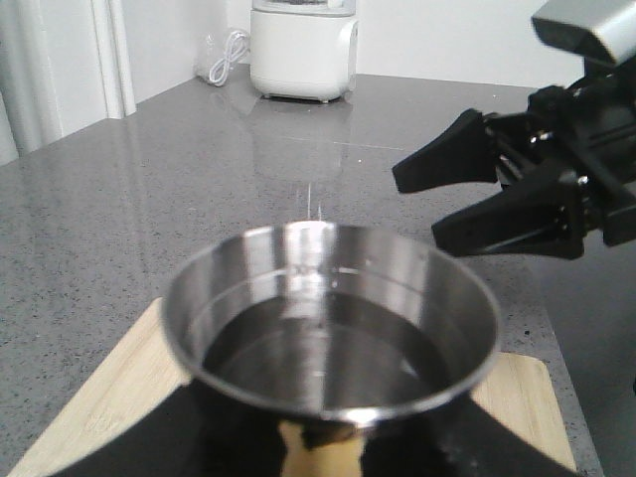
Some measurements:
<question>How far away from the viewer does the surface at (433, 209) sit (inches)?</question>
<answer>22.7 in</answer>
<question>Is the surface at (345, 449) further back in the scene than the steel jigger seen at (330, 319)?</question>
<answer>no</answer>
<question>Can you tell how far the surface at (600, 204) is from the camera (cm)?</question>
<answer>24.3 cm</answer>
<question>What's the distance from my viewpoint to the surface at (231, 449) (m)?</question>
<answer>0.070 m</answer>
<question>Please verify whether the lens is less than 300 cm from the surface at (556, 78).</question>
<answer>yes</answer>
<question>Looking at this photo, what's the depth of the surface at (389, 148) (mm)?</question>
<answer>766 mm</answer>
